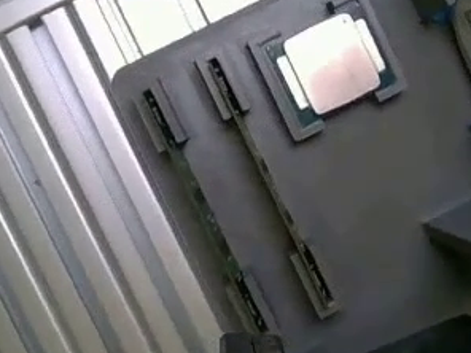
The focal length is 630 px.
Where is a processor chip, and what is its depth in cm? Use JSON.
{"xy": [336, 62], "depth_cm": 31.6}
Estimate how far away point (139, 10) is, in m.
0.34
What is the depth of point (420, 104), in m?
0.33
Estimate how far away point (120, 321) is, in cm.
34.5
